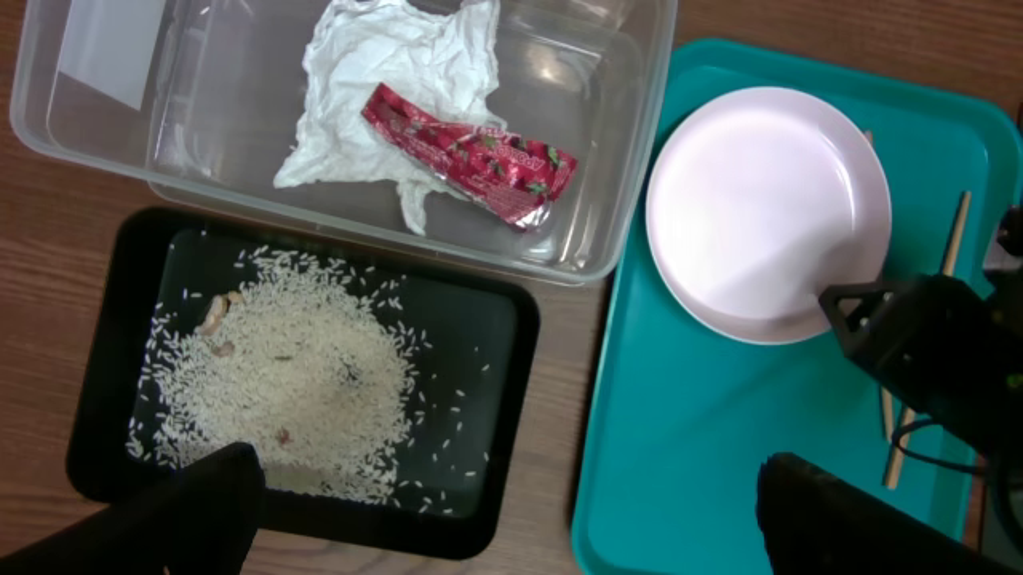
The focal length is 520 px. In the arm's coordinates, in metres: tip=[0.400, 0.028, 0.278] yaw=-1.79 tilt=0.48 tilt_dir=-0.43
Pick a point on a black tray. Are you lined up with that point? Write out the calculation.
Black tray: pixel (477, 313)
Where the gripper would land: (470, 340)
Offset right in the picture ≈ 0.004 m
Offset up in the picture ≈ 0.019 m
Picture right, in the arm's axes = (cos(yaw), sin(yaw)) = (cos(-1.79), sin(-1.79)) = (-0.217, -0.976)
Picture up, in the arm's axes = (-sin(yaw), cos(yaw)) = (0.976, -0.217)
Move = offset right · picture right + offset up · picture up = 0.004 · (-0.217, -0.976) + 0.019 · (0.976, -0.217) = (0.018, -0.008) m
New position = tip + move = (0.400, 0.028) + (0.018, -0.008) = (0.418, 0.020) m
Length of the move = √(0.018² + (-0.008)²) = 0.01970 m
Lined up (within 0.02 m)? 0.01970 < 0.02, so yes
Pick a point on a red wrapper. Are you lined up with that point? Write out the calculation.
Red wrapper: pixel (513, 173)
Where the gripper would land: (470, 340)
Offset right in the picture ≈ 0.025 m
Offset up in the picture ≈ 0.112 m
Picture right, in the arm's axes = (cos(yaw), sin(yaw)) = (cos(-1.79), sin(-1.79)) = (-0.217, -0.976)
Picture up, in the arm's axes = (-sin(yaw), cos(yaw)) = (0.976, -0.217)
Move = offset right · picture right + offset up · picture up = 0.025 · (-0.217, -0.976) + 0.112 · (0.976, -0.217) = (0.104, -0.049) m
New position = tip + move = (0.400, 0.028) + (0.104, -0.049) = (0.504, -0.021) m
Length of the move = √(0.104² + (-0.049)²) = 0.115 m
Lined up (within 0.02 m)? 0.115 ≥ 0.02, so no
